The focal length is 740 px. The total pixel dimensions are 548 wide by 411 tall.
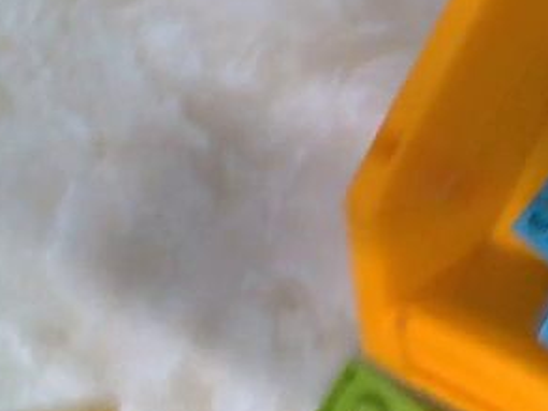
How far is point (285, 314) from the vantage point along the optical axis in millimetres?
272

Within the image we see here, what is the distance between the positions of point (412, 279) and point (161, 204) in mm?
142

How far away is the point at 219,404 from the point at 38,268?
11.7 cm

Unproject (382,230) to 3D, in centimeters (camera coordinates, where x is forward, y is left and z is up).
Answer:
(17.9, -2.7, -0.6)

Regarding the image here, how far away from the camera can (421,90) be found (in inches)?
6.86

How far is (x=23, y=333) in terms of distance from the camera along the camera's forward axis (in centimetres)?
34.0

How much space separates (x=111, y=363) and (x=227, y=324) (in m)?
0.058

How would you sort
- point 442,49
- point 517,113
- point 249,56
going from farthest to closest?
point 249,56 > point 517,113 > point 442,49

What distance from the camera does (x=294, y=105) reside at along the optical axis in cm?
29.0

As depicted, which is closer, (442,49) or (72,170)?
(442,49)

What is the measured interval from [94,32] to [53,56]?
0.027 meters

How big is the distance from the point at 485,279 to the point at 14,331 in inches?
8.52

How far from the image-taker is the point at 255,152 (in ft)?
0.966

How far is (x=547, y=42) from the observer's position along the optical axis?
0.208 metres

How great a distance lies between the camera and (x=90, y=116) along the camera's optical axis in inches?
13.71

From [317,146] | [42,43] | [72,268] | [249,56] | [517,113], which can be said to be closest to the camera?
[517,113]

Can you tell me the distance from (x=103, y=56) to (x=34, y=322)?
0.405 ft

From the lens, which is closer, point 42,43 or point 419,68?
point 419,68

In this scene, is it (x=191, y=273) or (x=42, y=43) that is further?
(x=42, y=43)

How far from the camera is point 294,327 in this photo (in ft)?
0.880

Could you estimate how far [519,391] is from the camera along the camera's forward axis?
7.09 inches

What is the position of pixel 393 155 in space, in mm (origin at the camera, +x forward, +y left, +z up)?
(174, -29, 12)

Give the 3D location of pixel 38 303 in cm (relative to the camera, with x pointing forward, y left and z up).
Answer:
(33.9, 10.2, -4.3)
